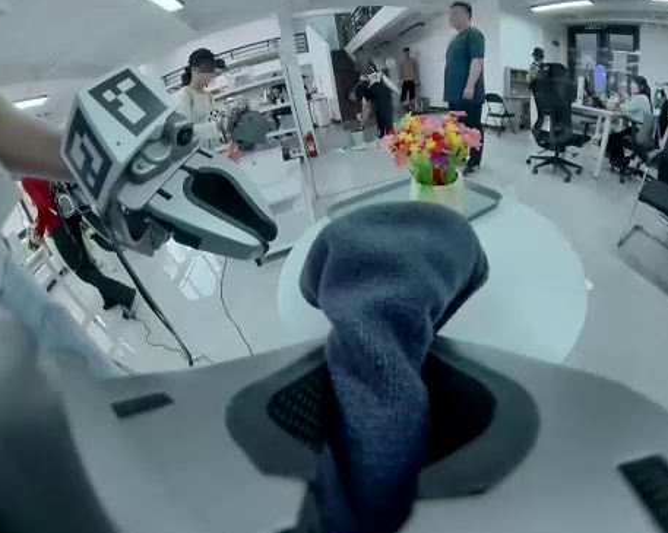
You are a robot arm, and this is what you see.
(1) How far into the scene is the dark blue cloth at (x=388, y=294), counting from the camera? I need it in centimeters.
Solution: 7.5 centimeters.
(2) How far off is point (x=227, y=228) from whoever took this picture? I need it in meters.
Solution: 0.174 meters.
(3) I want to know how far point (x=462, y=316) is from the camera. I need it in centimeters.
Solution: 22.7 centimeters.
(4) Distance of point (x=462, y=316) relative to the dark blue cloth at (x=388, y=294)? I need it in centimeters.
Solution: 20.5 centimeters.
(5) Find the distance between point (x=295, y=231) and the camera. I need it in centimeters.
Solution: 141.3 centimeters.
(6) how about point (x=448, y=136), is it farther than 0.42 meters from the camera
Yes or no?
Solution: No.
